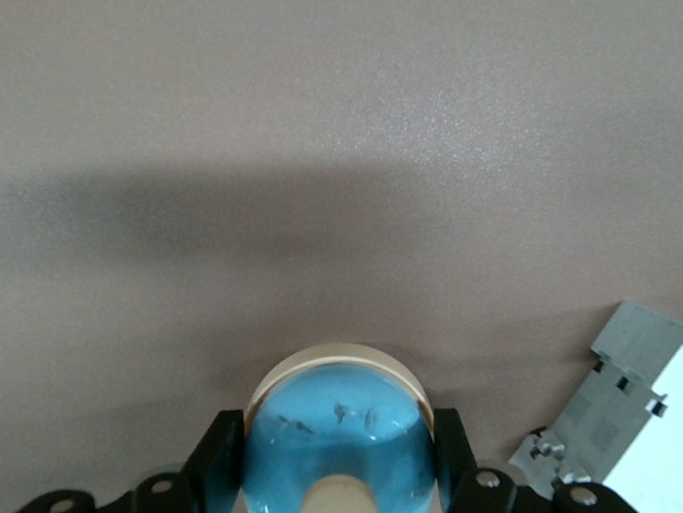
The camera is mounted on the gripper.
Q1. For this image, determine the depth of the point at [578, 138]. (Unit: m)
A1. 0.156

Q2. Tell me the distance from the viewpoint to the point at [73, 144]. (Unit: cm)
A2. 15.6

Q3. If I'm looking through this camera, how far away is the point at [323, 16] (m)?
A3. 0.150

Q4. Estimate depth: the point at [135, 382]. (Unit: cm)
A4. 16.7

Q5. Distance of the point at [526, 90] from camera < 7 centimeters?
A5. No

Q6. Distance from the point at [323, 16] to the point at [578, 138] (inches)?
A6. 3.5

